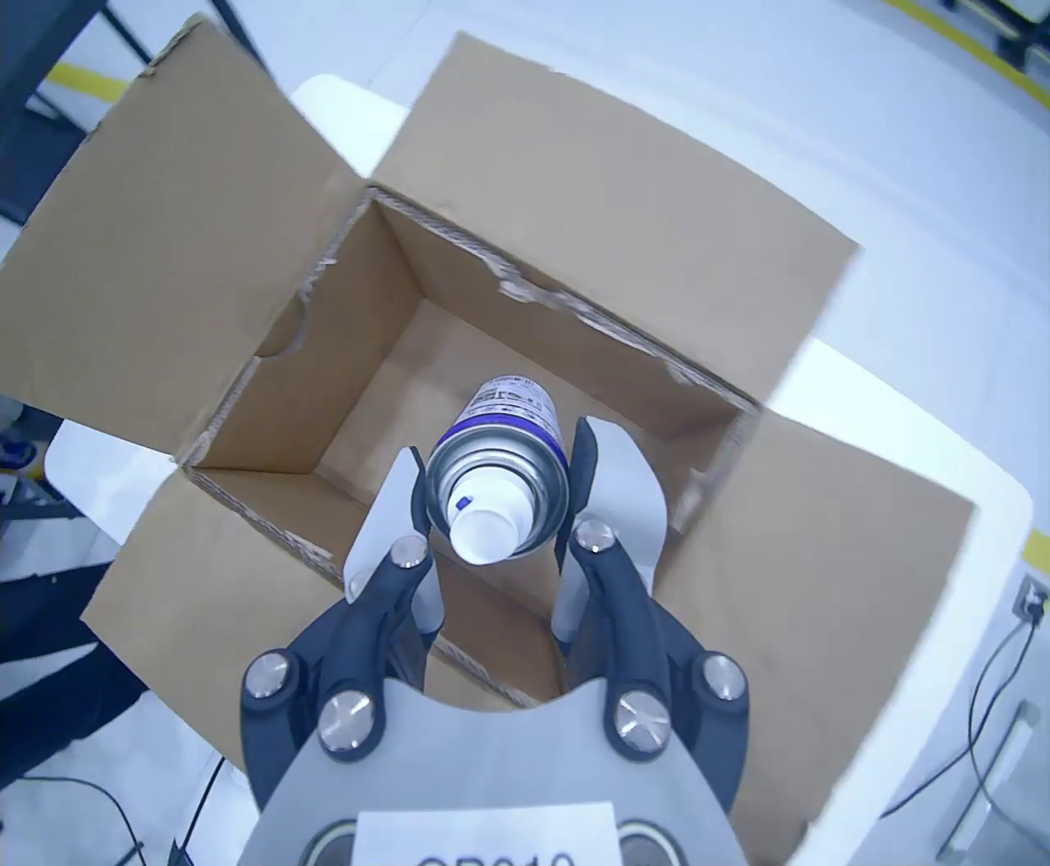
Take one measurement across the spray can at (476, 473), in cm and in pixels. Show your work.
Actual size ≈ 3.8 cm
Endpoints: (426, 485), (565, 454)
Size in the image = √((565 - 426)² + (485 - 454)²) = 142 px
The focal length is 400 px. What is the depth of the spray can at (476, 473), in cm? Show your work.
Distance = focal length · actual size / size in the image = 400 · 3.8 / 142 = 10.7 cm
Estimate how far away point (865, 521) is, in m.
0.203
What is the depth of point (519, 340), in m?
0.378
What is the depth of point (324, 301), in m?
0.295
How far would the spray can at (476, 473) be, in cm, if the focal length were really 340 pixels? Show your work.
Distance = focal length · actual size / size in the image = 340 · 3.8 / 142 = 9.1 cm
